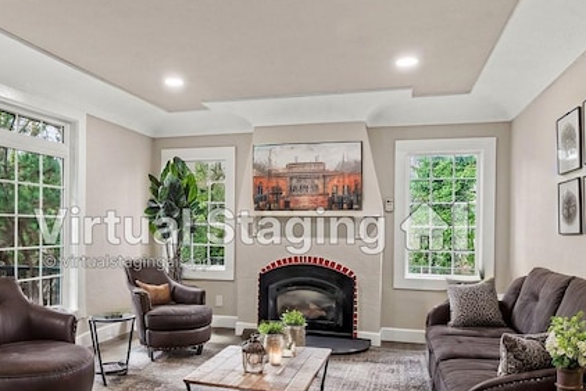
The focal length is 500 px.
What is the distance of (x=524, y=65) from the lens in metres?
4.28

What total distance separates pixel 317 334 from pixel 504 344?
11.4ft

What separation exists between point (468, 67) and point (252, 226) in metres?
2.96

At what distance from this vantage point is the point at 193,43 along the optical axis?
3736 mm

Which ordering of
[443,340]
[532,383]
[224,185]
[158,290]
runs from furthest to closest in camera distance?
[224,185]
[158,290]
[443,340]
[532,383]

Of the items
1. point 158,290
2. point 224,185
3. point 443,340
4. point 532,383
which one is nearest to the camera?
point 532,383

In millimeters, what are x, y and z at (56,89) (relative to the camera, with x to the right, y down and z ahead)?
(-2211, -988, 4594)

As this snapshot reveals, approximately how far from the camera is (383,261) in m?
5.91

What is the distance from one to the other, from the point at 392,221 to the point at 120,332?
3441mm

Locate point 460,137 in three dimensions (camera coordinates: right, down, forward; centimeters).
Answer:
(185, -63, 581)

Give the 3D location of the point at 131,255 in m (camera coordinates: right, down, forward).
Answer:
(-2.03, 0.76, 6.08)

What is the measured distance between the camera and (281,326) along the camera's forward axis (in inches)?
141

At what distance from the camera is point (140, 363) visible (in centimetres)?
450

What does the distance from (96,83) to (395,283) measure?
3860 millimetres

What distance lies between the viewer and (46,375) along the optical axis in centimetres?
277

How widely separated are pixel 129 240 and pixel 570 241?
15.1 feet

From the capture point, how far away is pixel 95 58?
13.1 ft

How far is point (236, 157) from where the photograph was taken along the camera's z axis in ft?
21.1

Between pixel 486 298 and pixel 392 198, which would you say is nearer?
pixel 486 298

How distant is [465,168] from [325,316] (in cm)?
233

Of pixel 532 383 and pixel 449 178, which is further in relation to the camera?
pixel 449 178

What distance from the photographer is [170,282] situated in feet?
17.7

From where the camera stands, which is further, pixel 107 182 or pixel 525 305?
pixel 107 182
